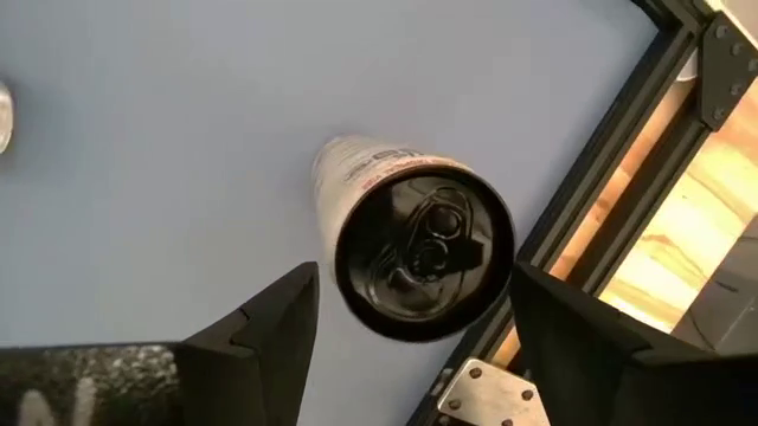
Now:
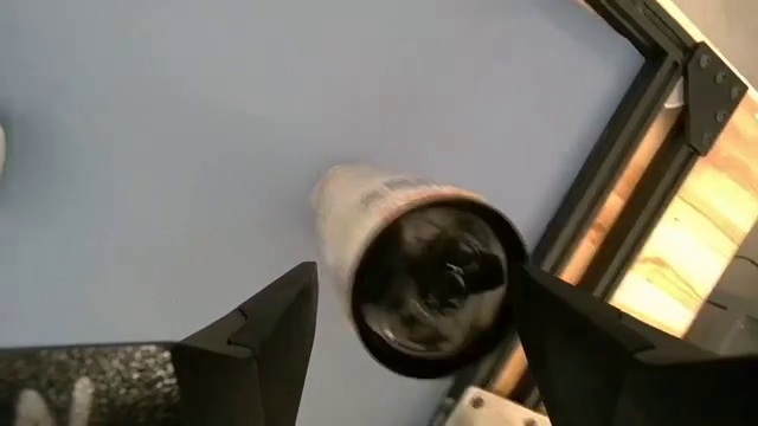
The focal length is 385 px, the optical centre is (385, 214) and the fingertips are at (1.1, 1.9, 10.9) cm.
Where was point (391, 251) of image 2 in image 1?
[375, 219]
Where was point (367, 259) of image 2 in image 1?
[351, 227]
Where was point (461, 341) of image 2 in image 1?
[448, 305]
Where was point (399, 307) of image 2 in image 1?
[385, 274]
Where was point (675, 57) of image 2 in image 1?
[691, 27]
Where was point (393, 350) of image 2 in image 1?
[379, 314]
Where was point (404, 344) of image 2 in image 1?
[390, 309]
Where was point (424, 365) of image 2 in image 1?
[412, 328]
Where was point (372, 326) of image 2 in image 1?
[358, 291]
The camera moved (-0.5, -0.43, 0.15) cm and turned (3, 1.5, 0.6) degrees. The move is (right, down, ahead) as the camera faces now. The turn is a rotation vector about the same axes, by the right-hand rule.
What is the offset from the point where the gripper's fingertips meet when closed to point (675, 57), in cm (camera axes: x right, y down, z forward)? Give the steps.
Same point in image 1: (691, 27)
Lens distortion: small
Corrected for the turn = (691, 27) rotated by (-3, -1.5, -0.6) degrees = (666, 52)
Disparity in x = 666 - 675 = -9 px, too small to triangulate
Depth by eye ≈ 24.8 cm
Right of the camera ≈ 19.0 cm
Down from the camera ≈ -10.3 cm
Offset = (right, down, depth) - fingertips = (19.0, -10.3, 24.8) - (1.1, 1.9, 10.9) = (17.9, -12.2, 13.9) cm
Would the fingertips close on that exact spot? no
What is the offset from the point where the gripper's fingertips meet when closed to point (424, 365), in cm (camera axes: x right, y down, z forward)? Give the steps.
Same point in image 1: (412, 328)
Lens distortion: small
Corrected for the turn = (412, 328) rotated by (-3, -1.5, -0.6) degrees = (404, 350)
Disparity in x = 404 - 424 = -20 px
Pixels from centre = 404 - 385 = 19 px
Depth = (focal length * move right - pixels from centre * move ahead) / disparity = (385 * (-0.5) - 19 * 0.15) / (-20) = (-192.5 - 2.85) / (-20) = -195.35 / (-20) = 9.8 cm
Right of the camera = (x - centre x) * depth / focal length = (424 - 385) * 9.8 / 385 = 1.0 cm
Down from the camera = (y - centre y) * depth / focal length = (365 - 214) * 9.8 / 385 = 3.8 cm
Offset = (right, down, depth) - fingertips = (1.0, 3.8, 9.8) - (1.1, 1.9, 10.9) = (-0.1, 1.9, -1.1) cm
Would the fingertips close on that exact spot? maybe
